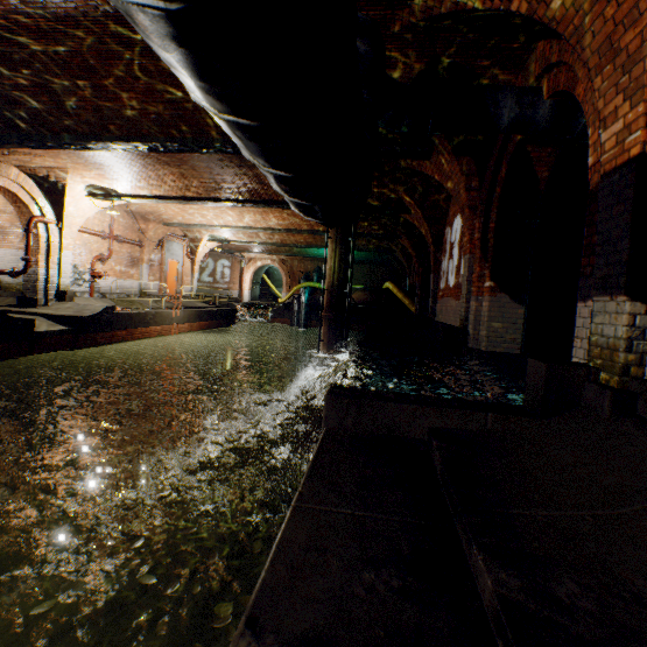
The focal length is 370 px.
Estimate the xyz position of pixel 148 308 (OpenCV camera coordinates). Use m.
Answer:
(-8.36, -0.74, 17.96)

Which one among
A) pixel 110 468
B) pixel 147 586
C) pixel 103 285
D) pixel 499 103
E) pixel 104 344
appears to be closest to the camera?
pixel 499 103

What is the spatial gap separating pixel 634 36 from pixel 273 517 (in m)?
11.5

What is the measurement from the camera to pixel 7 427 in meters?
10.8

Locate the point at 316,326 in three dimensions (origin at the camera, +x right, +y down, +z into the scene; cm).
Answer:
(-59, 27, 3100)

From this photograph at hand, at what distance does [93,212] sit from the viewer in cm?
1509

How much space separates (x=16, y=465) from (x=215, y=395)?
11.0 meters

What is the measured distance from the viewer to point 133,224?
60.9 feet

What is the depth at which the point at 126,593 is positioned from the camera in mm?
8005

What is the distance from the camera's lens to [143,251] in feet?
63.0

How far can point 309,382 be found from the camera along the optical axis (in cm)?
2834

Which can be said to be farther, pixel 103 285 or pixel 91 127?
pixel 103 285

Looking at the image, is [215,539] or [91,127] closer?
[91,127]

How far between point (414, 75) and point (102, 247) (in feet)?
51.4

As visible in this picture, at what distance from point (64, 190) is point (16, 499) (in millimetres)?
9969

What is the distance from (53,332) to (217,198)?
691cm

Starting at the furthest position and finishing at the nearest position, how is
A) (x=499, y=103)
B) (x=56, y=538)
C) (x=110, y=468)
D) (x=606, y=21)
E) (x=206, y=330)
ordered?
(x=206, y=330) > (x=110, y=468) > (x=56, y=538) > (x=499, y=103) > (x=606, y=21)

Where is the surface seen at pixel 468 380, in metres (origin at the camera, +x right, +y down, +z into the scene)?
(2.44, 0.96, 6.29)

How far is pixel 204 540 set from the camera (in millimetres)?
9767

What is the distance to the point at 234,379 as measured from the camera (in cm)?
2563

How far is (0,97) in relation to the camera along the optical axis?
297 inches

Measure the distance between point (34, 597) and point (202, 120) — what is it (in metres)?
10.3

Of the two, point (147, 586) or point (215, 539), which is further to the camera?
point (215, 539)
